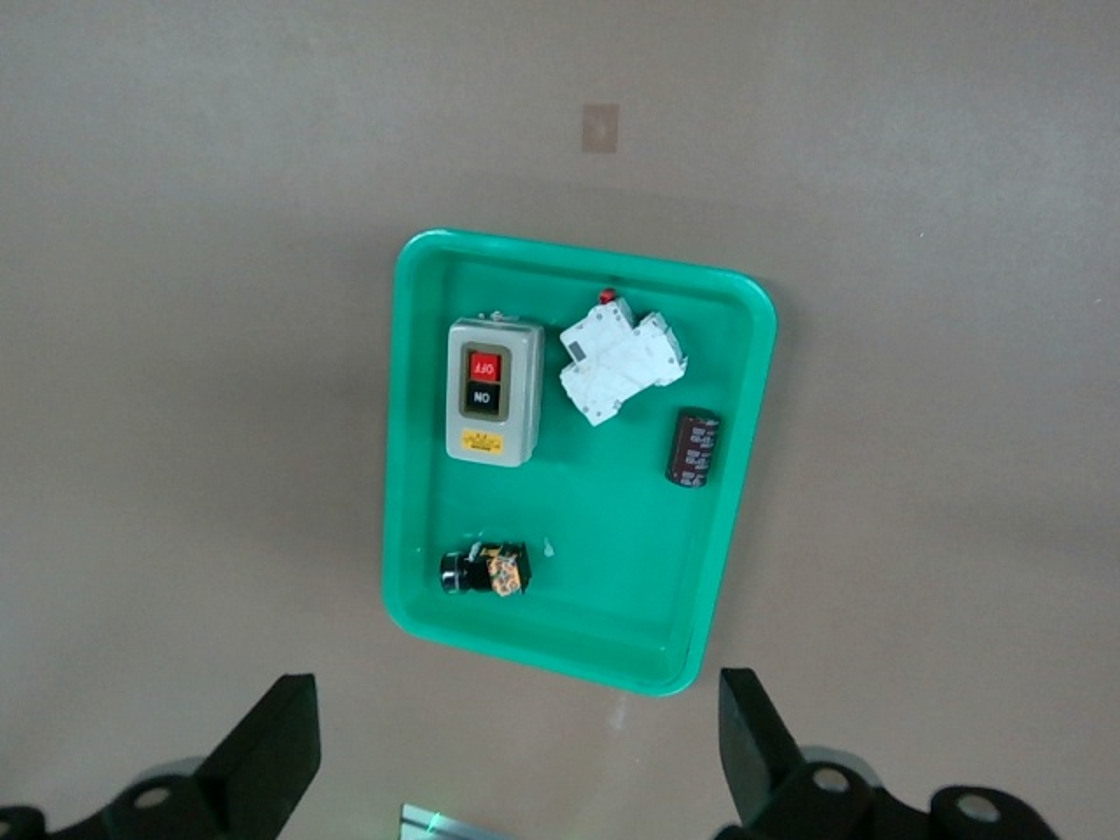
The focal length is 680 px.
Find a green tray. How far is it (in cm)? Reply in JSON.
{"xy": [616, 611], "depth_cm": 55.0}
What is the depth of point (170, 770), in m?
0.722
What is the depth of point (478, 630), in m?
0.565
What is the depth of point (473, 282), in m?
0.491
